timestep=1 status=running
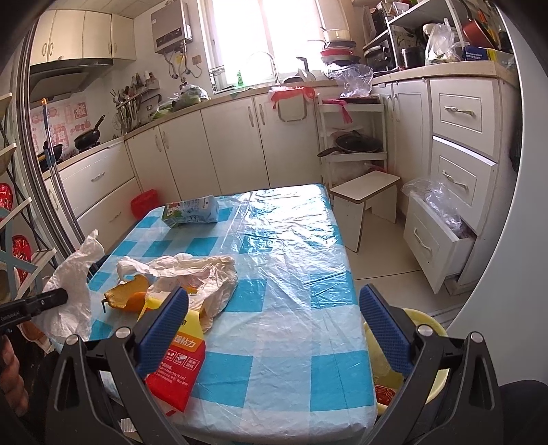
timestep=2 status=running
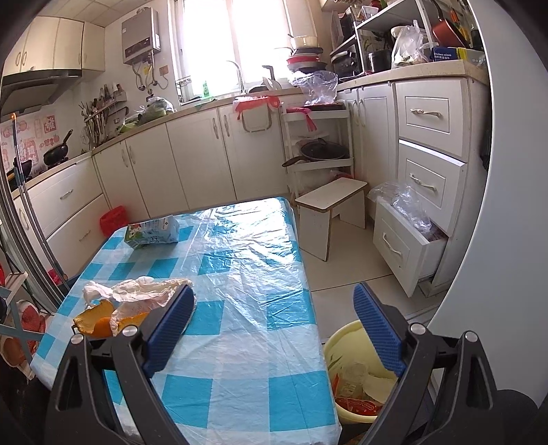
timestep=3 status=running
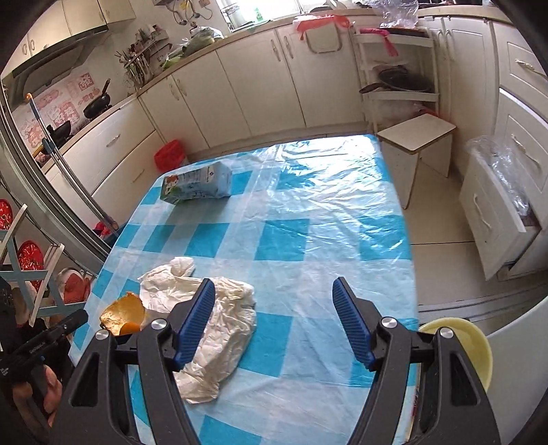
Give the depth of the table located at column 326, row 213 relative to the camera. 0.237 meters
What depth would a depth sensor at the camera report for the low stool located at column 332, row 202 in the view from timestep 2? 0.844 meters
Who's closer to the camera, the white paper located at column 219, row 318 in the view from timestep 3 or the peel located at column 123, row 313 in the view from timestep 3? the white paper
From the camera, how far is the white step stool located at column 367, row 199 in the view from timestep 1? 0.782 meters
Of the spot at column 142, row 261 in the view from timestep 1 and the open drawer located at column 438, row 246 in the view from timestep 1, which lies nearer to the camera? the spot at column 142, row 261 in the view from timestep 1
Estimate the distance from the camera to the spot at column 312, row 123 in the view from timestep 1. 1.178 meters
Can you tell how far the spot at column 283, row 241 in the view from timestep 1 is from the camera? 0.339 meters
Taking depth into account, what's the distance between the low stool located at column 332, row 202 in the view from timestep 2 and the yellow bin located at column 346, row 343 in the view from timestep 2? 0.584 meters
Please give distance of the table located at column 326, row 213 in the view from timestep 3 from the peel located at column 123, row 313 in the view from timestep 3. 0.292 meters
